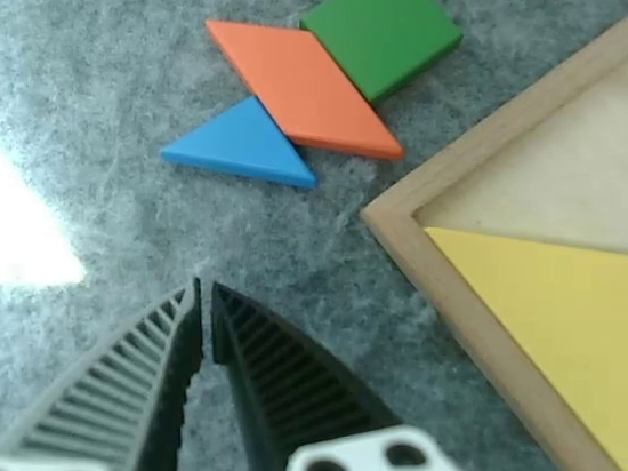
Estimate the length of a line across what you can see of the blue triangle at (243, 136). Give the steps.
Actual span ≈ 2.2 cm
Opposite edges: (237, 175), (251, 97)
Span in the image = √((251 - 237)² + (175 - 97)²) = 79 px
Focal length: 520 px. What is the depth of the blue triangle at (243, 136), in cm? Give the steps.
Distance = focal length · actual span / span in the image = 520 · 2.2 / 79 = 14.5 cm
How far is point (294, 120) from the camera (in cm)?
14.0
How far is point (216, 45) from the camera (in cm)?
15.5
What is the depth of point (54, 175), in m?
0.147
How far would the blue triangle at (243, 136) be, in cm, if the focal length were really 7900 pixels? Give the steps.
Distance = focal length · actual span / span in the image = 7900 · 2.2 / 79 = 220.0 cm
